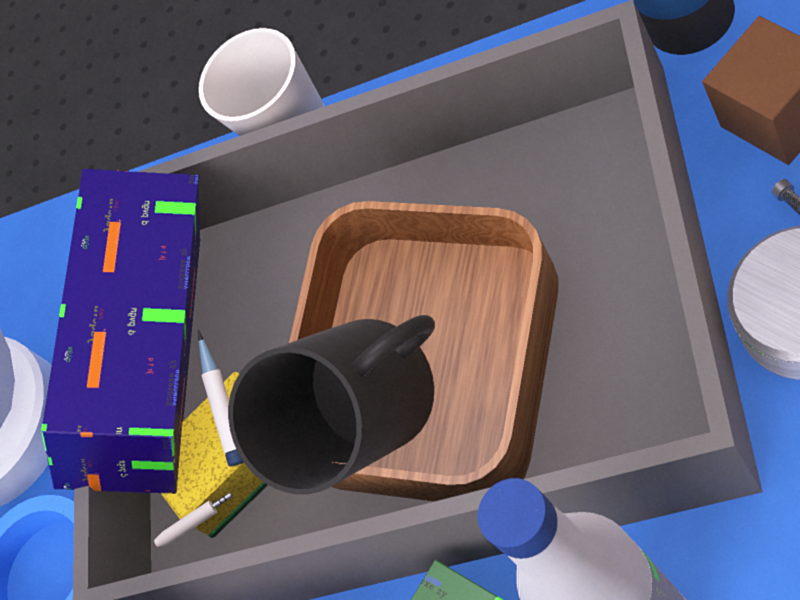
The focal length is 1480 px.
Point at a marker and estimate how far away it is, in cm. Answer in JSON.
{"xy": [218, 402], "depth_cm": 90.8}
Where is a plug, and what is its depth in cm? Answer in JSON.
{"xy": [190, 521], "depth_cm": 90.5}
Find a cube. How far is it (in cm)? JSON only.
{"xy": [760, 89], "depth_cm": 86.6}
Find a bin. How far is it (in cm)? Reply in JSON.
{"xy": [467, 341], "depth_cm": 90.4}
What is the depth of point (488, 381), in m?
0.891
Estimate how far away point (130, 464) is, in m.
0.889
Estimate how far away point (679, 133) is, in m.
0.939
